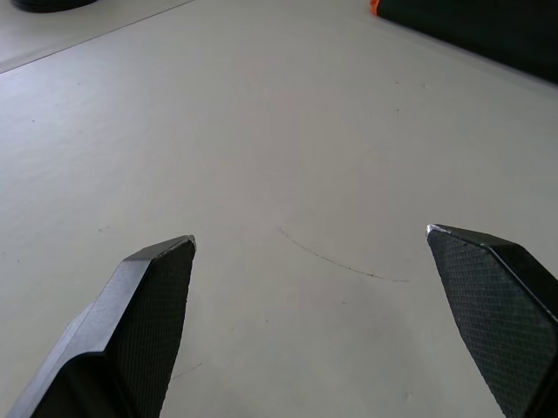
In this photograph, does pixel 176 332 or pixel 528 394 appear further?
pixel 176 332

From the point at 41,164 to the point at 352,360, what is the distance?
0.542 ft

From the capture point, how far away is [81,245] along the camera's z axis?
0.444 ft

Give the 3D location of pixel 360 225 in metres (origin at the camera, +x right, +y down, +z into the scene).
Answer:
(0.036, 0.008, 0.149)

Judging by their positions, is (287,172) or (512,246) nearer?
(512,246)

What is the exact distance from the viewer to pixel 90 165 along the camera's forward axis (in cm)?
16.5

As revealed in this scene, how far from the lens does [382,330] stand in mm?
117

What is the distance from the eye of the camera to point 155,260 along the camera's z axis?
2.87 inches

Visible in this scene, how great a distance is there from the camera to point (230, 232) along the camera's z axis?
0.144 meters

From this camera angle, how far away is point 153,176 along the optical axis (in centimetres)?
16.2

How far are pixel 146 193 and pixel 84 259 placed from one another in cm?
3.9

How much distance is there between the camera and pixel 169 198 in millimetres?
154

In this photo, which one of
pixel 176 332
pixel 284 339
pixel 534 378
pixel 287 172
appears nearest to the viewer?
pixel 534 378

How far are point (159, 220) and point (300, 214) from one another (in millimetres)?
60

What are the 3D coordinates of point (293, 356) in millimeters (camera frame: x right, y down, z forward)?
(5, 49, 112)

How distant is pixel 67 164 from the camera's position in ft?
0.543

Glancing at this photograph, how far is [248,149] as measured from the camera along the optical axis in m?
0.176

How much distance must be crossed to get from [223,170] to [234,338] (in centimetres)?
8.2

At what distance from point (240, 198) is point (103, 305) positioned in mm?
98

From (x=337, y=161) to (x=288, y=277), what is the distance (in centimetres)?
7.0

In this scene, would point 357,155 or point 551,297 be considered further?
point 357,155

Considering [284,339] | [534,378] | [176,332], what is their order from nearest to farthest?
[534,378] → [176,332] → [284,339]

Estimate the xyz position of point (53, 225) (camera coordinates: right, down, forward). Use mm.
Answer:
(-94, 7, 141)
